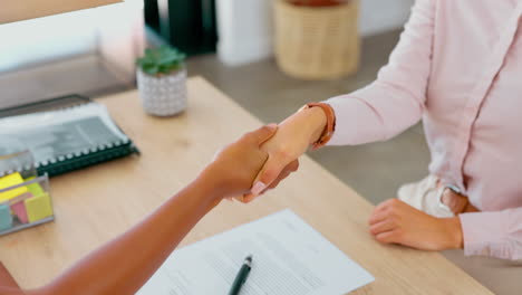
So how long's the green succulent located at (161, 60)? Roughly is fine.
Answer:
Looks like 0.1m.
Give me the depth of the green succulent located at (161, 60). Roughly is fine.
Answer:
Roughly 1.7m.
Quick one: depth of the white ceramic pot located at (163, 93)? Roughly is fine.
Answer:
Depth: 1.7m.
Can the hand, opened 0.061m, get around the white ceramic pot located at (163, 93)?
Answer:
no
